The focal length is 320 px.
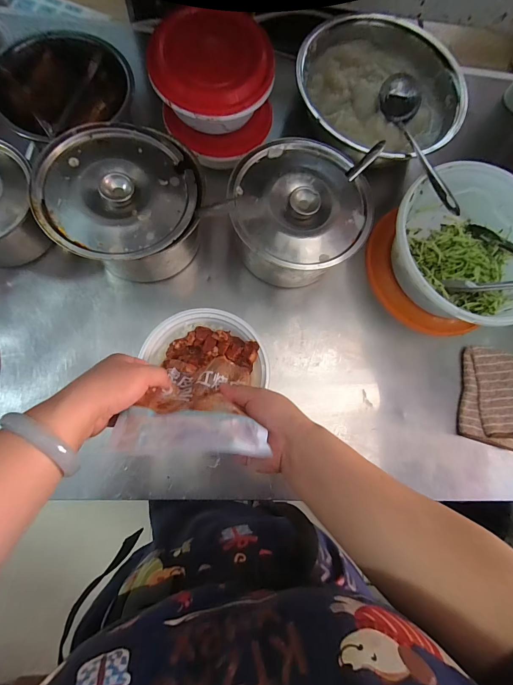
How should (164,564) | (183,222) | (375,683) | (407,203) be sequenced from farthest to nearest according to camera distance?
(407,203), (183,222), (164,564), (375,683)

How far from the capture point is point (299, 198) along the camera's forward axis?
1.424 feet

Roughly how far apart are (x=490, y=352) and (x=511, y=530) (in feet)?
2.89

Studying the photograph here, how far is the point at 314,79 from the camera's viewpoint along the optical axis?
0.55m

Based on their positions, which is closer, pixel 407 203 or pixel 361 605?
pixel 361 605

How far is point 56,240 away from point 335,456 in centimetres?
38.6

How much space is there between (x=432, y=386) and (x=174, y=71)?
580mm

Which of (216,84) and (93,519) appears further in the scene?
(93,519)

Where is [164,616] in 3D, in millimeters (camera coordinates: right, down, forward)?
(-54, 158, 187)

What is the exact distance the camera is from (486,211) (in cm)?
54.0

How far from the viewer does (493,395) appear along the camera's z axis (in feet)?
1.65

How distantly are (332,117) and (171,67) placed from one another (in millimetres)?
258

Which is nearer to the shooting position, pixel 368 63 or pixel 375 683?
pixel 375 683

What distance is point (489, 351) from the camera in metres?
0.52

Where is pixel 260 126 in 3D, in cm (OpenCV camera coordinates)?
(0.6, -33.6, 50.3)

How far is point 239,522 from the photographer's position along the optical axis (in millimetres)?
337

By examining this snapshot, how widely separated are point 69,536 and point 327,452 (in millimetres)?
637

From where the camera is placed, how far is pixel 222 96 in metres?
0.43

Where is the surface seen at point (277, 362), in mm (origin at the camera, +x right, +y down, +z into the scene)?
(31, 30, 488)

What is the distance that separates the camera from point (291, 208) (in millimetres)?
444

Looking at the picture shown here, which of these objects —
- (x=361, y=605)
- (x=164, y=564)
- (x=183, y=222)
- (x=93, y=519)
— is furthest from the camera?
(x=93, y=519)

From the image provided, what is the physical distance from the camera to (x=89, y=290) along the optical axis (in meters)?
0.49

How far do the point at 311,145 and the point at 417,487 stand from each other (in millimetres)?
515
